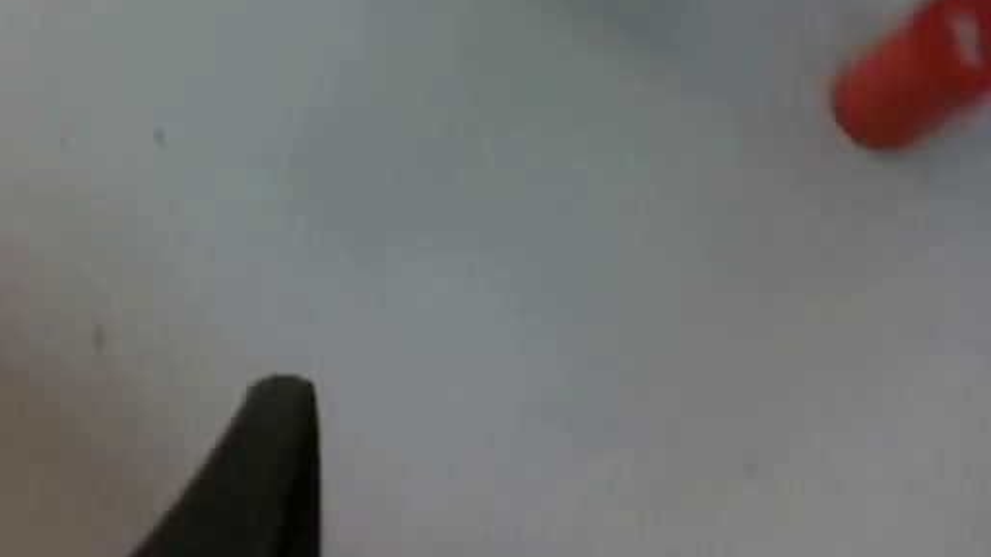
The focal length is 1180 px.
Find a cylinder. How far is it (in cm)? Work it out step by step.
Pixel: (912, 74)
Opposite edges: (891, 29), (960, 111)
Size in pixels = √((960 - 891)² + (111 - 29)²) = 107 px
True size ≈ 2.8 cm
Depth = focal length · true size / size in pixels = 1180 · 2.8 / 107 = 30.9 cm
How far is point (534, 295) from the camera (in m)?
0.353
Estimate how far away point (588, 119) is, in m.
0.366
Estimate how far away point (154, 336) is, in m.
0.355
